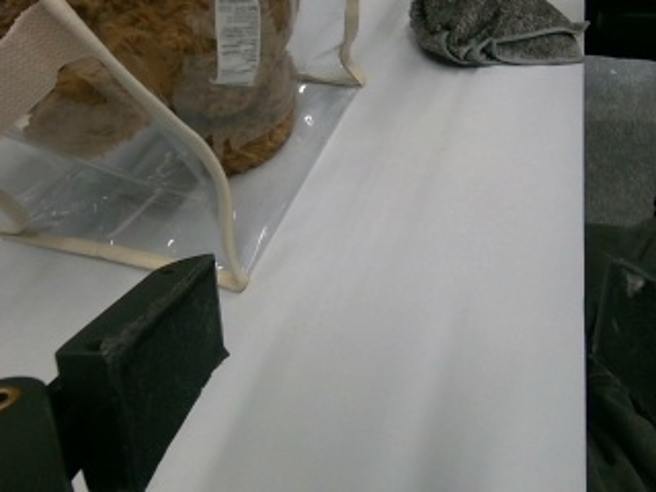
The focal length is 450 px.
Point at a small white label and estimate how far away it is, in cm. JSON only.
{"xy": [238, 37], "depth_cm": 25.7}
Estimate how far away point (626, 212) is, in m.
1.15
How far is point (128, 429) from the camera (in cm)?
6.4
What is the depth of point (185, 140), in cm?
22.9
